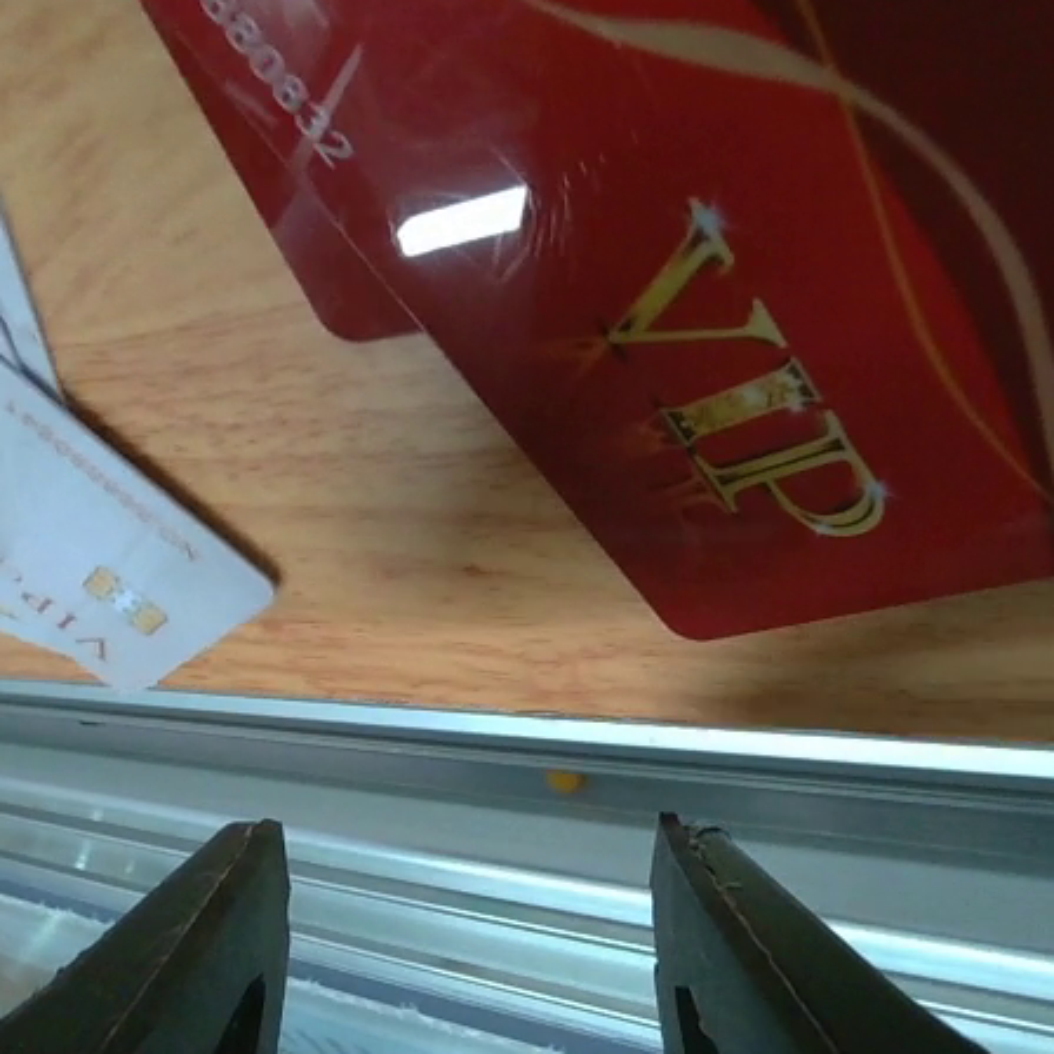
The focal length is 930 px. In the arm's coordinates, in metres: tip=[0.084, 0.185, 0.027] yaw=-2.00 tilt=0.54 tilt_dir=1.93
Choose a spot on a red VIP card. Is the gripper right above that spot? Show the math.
Red VIP card: pixel (824, 276)
Where the gripper would land: (541, 707)
Offset right in the image ≈ 0.016 m
Offset up in the image ≈ 0.061 m
Image right, in the arm's axes = (cos(yaw), sin(yaw)) = (cos(-2.00), sin(-2.00)) = (-0.416, -0.909)
Image up, in the arm's axes = (-sin(yaw), cos(yaw)) = (0.909, -0.416)
Move = offset right × image right + offset up × image up = 0.016 × (-0.416, -0.909) + 0.061 × (0.909, -0.416) = (0.049, -0.040) m
Goal = tip + move = (0.084, 0.185) + (0.049, -0.040) = (0.133, 0.145) m
Length of the move = √(0.049² + (-0.040)²) = 0.063 m
Lined up (within 0.02 m)? 0.063 ≥ 0.02, so no
